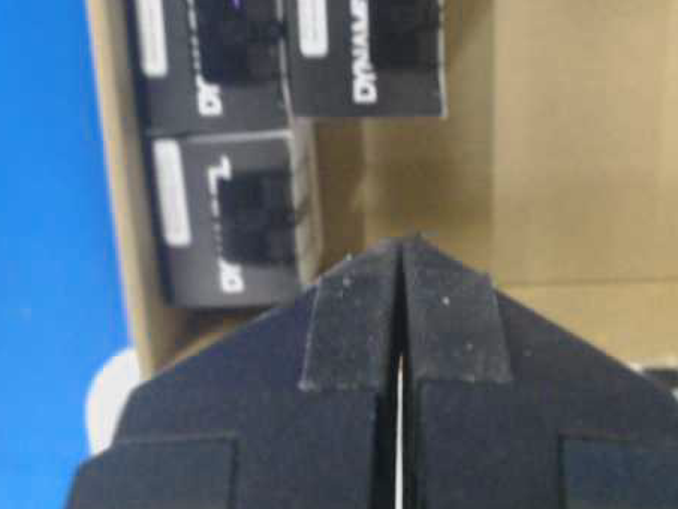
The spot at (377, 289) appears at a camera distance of 4.9 inches.
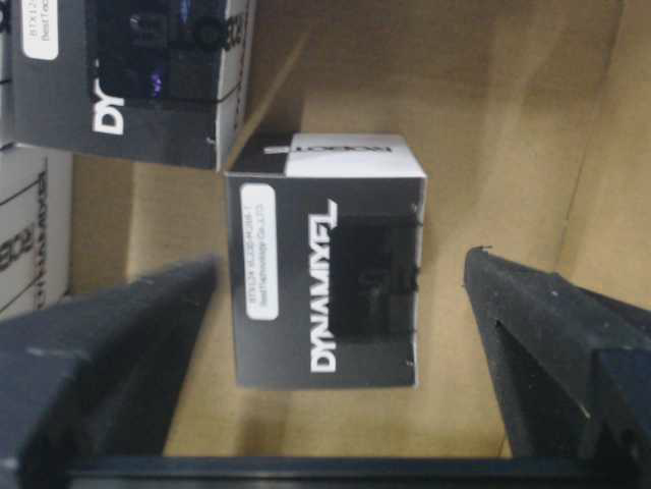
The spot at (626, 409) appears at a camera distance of 3.3 inches.
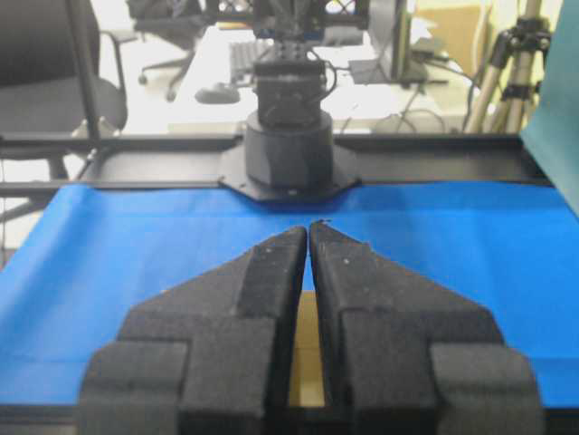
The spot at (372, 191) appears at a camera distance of 24.8 inches.
